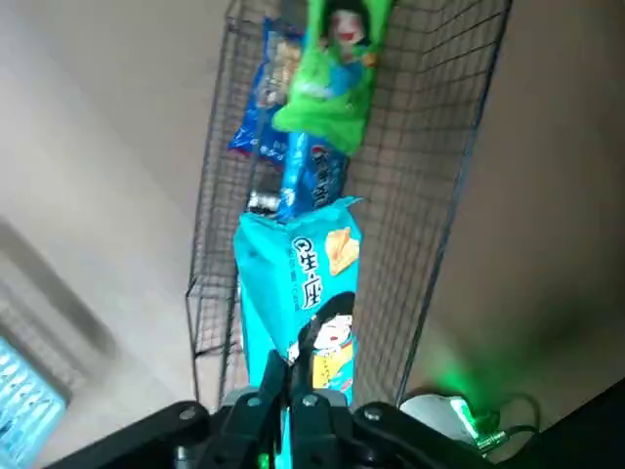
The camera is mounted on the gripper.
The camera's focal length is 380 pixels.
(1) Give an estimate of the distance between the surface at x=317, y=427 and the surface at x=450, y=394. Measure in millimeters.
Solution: 741 millimeters
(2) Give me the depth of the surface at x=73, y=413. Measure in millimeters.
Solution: 665 millimeters
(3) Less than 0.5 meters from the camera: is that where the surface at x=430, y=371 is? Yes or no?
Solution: no
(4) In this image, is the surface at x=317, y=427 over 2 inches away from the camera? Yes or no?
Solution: yes
